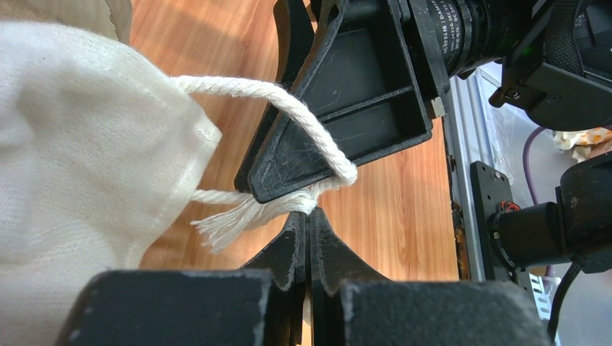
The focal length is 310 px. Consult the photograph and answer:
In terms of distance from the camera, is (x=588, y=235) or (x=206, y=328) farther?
(x=588, y=235)

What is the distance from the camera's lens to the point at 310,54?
0.429 feet

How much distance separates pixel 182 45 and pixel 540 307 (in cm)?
45.9

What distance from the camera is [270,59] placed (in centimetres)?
28.2

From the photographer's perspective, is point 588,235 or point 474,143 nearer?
point 588,235

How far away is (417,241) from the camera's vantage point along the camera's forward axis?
29.4 cm

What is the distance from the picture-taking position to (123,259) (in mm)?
120

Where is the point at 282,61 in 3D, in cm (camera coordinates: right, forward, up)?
(-1.6, 17.0, 6.3)

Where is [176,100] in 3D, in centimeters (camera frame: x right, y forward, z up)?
(-4.7, 10.7, 2.6)

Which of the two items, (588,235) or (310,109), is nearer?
(310,109)

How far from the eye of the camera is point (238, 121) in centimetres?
24.0

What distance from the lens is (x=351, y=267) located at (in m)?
0.078

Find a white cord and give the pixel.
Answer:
(288,108)

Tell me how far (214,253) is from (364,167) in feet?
0.519

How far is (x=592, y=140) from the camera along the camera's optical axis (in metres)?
0.580

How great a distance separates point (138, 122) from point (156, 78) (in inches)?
0.60

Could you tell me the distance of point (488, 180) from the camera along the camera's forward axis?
0.389m
